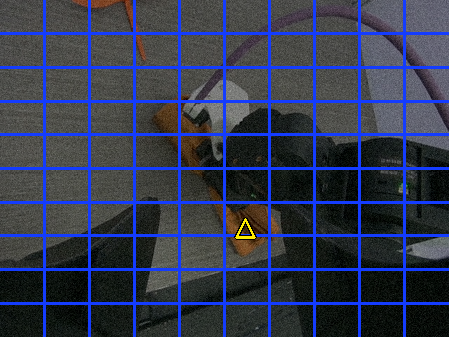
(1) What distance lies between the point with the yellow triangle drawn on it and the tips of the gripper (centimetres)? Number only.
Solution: 29
